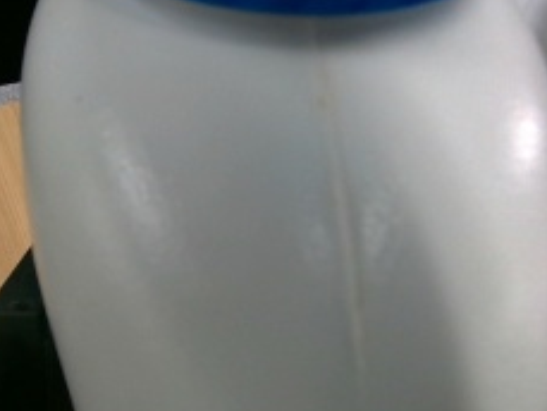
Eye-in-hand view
Operator: Please report how much more distance separates the camera from the surface at (543, 17) than from the surface at (22, 340).
Robot: 58.3 inches.
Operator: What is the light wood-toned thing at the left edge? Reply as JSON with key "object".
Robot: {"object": "flat surface with wood grain, possibly a tabletop"}
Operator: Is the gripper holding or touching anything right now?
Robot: No gripper fingers are visible, so I can't tell whether it is holding or touching anything.
Operator: So how far away from us is the bottle at (297, 237) in this picture?
Robot: 2.3 inches.
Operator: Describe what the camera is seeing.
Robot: A slightly blurry close-up of a whitish plastic container with a vertical seam and a blue lid or rim at the top, with a bit of wood-coloured surface and dark background at the left.
Operator: how far the surface at (144, 261) from the surface at (244, 330)
Robot: 0.5 inches.
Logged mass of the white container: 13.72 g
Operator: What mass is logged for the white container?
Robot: The logged mass of the white container is 13.72 g.
